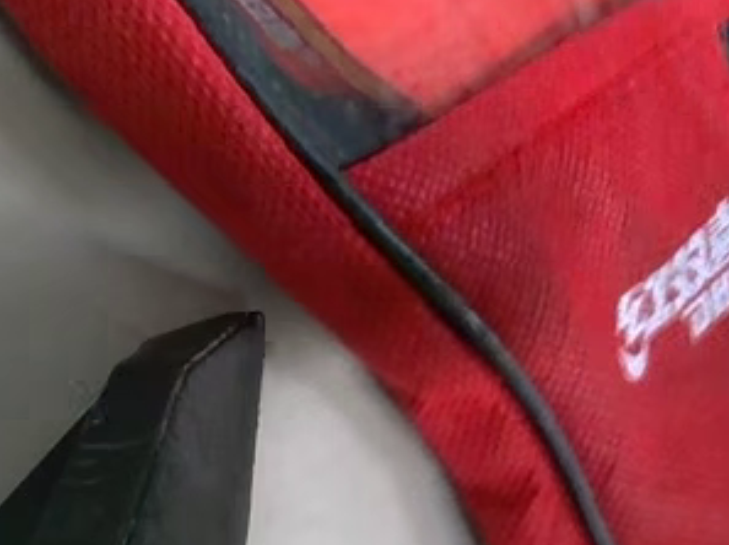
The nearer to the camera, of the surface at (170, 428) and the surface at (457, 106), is the surface at (170, 428).
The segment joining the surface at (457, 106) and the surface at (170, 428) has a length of 2 in.
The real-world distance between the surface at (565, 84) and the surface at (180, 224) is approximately 2 in.
